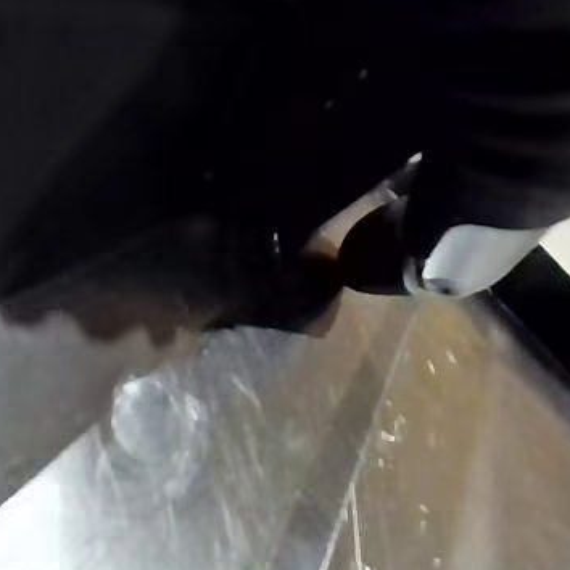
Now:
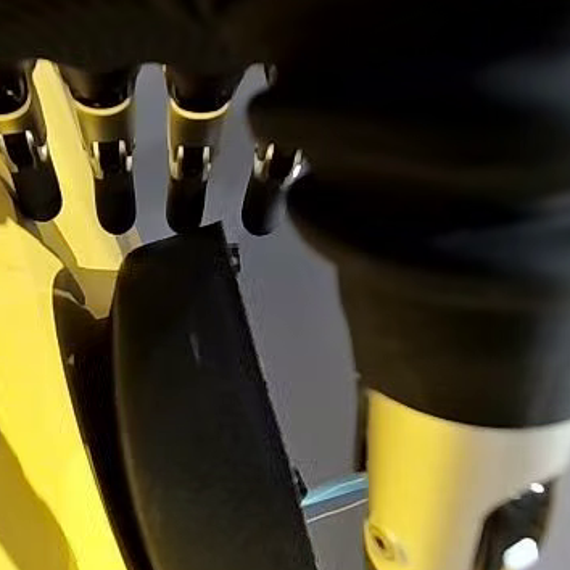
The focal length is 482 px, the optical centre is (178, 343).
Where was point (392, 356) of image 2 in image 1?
on the gripper
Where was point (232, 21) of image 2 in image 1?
on the gripper
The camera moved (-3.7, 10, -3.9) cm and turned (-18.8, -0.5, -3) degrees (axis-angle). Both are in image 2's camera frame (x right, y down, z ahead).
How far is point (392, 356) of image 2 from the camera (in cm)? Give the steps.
Match in image 1: it moves with the camera, so can't triangulate
Estimated depth: about 6.4 cm
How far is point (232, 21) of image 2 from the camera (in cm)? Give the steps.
Match in image 1: it moves with the camera, so can't triangulate
Estimated depth: about 5.5 cm
